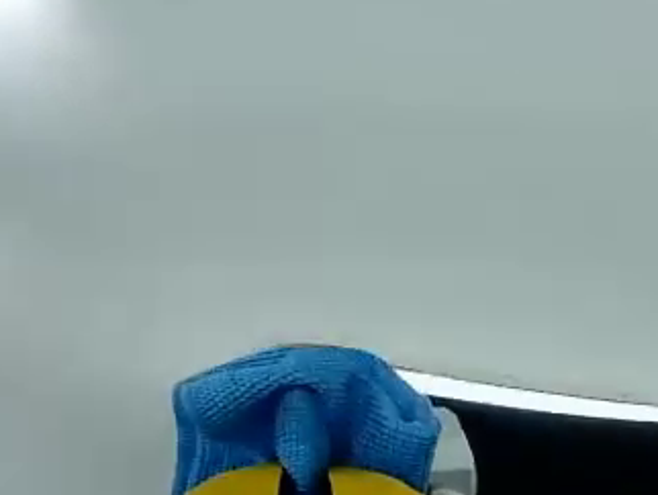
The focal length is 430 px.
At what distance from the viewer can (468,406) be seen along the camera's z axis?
12.7 centimetres

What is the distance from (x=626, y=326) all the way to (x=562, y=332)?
2.8cm

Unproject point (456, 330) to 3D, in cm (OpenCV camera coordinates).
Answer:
(4.4, 2.8, 14.1)

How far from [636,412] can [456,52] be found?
0.587ft

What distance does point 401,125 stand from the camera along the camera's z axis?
0.597 feet

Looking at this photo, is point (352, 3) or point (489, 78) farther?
point (352, 3)

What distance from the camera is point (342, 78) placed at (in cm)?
20.1

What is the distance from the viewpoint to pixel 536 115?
0.566ft

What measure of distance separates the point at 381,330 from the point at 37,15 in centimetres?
50.4

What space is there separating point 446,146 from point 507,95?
0.148 ft

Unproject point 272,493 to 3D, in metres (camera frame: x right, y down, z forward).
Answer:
(-0.011, 0.055, 0.084)

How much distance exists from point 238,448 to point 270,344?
47mm

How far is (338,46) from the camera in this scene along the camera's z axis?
8.37 inches

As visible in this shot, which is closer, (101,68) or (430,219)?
(430,219)

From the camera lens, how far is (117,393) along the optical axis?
0.505 ft

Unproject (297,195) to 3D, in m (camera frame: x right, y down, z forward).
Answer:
(-0.013, -0.022, 0.177)

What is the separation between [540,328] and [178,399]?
12.1cm

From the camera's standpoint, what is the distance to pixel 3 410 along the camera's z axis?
159 millimetres

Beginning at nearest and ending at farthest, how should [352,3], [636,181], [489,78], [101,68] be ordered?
[636,181], [489,78], [352,3], [101,68]

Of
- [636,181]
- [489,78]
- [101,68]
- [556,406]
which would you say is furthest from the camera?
[101,68]

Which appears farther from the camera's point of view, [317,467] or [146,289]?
[146,289]

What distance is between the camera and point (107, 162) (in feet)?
0.691

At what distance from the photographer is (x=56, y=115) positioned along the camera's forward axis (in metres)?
0.245
